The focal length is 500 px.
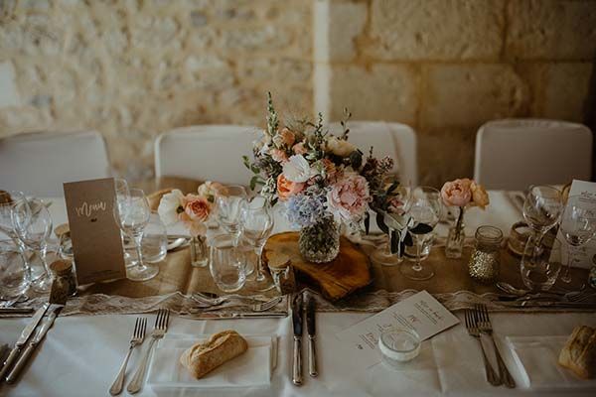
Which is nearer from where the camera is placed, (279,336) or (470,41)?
(279,336)

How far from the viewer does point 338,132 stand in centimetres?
202

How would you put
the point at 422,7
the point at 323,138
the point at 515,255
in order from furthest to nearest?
the point at 422,7, the point at 515,255, the point at 323,138

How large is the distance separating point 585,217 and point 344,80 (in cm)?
151

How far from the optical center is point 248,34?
269 centimetres

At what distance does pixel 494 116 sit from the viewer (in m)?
2.66

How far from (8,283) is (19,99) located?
188 centimetres

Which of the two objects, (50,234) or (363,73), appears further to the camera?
(363,73)

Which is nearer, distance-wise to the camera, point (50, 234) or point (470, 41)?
point (50, 234)

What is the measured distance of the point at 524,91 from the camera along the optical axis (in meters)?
2.59

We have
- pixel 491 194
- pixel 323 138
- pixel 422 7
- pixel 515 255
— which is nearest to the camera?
pixel 323 138

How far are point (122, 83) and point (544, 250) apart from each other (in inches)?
89.8

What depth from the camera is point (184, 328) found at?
112 cm

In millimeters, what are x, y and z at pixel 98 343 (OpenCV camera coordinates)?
(-427, 312, 1075)

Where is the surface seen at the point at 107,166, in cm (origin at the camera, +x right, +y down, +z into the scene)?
(-76, -13, 201)

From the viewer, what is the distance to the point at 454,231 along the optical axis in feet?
4.65

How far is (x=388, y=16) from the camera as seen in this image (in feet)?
7.95

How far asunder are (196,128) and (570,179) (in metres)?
1.59

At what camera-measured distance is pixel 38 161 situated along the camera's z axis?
6.39ft

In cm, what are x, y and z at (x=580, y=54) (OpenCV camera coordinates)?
(142, -73, 252)

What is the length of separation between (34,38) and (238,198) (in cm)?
198

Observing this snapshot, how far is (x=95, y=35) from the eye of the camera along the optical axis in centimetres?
266

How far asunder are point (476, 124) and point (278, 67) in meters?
1.11
